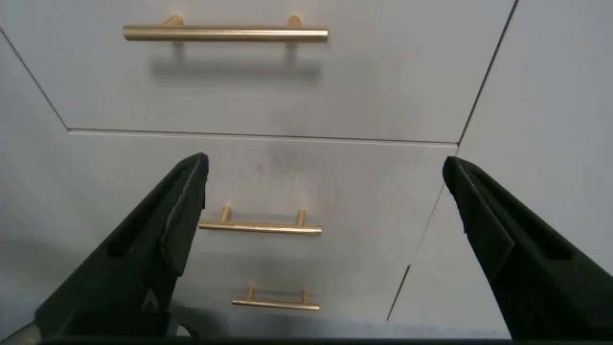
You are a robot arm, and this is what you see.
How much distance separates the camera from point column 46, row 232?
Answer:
491 mm.
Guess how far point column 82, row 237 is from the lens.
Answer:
491 mm.
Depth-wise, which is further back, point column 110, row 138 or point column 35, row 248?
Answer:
Point column 35, row 248.
